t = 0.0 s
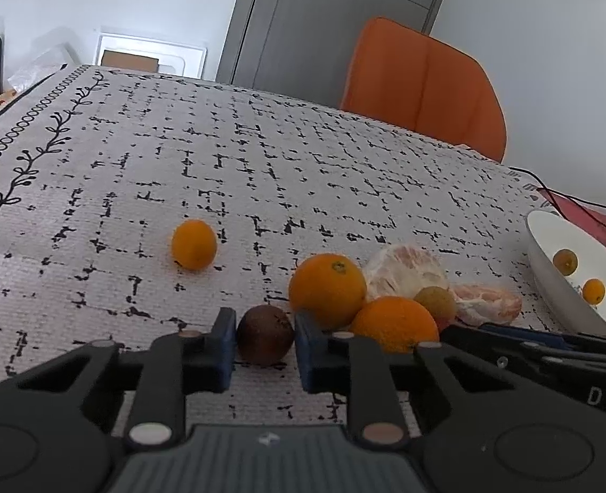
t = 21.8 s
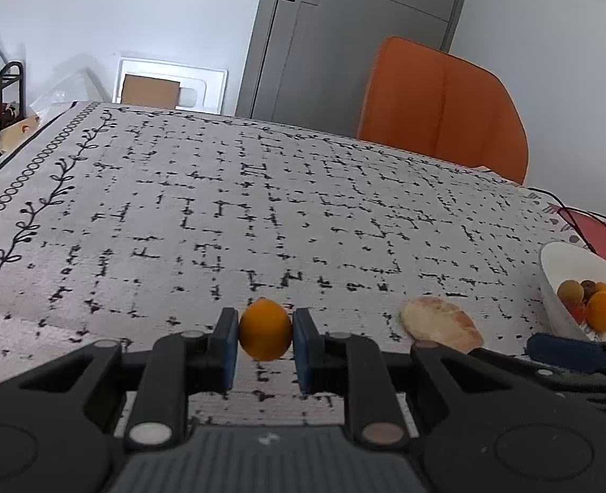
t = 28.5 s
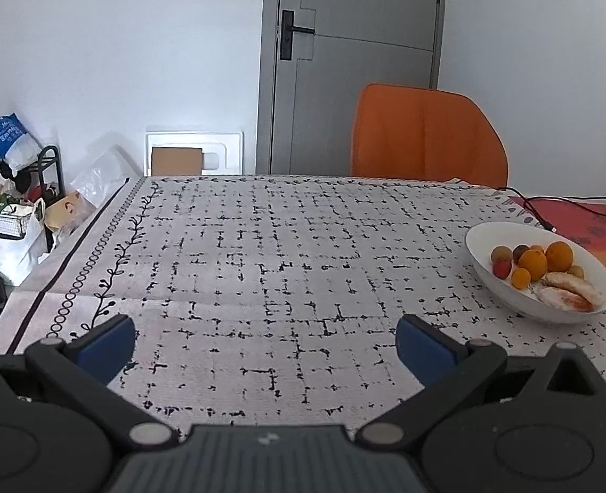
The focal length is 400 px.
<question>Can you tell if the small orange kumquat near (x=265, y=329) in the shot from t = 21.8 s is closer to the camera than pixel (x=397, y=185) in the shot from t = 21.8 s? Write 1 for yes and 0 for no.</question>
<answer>1</answer>
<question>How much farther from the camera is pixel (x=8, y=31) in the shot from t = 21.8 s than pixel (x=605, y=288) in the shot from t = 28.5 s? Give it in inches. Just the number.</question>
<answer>32.5</answer>
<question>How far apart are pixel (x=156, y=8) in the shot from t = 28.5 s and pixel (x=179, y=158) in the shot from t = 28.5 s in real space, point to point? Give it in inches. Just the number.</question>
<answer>28.5</answer>
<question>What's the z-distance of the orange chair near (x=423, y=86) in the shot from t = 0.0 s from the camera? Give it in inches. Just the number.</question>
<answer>32.4</answer>
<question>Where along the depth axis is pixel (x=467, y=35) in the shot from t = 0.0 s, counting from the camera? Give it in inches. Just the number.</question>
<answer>54.1</answer>
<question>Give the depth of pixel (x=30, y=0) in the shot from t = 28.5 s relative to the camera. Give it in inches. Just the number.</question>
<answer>50.4</answer>
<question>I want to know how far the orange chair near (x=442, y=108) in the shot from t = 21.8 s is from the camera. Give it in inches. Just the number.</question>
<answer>32.0</answer>
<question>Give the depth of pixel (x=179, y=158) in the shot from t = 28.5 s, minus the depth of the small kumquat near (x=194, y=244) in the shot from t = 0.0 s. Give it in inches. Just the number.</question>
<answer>61.9</answer>
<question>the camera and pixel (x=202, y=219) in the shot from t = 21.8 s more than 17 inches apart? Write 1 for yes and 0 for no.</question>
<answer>0</answer>
